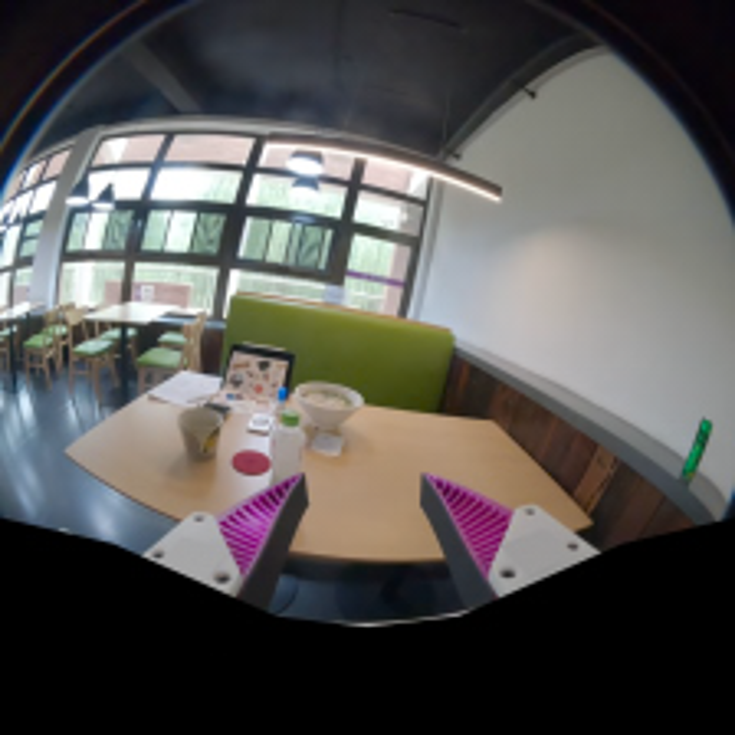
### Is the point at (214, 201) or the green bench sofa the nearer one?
Of the point at (214, 201) and the green bench sofa, the one in front from the camera's view is the green bench sofa.

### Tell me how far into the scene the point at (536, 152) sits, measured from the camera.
Looking through the camera, the point at (536, 152) is about 115 centimetres away.

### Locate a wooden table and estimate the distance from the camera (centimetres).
(378, 477), 63 centimetres

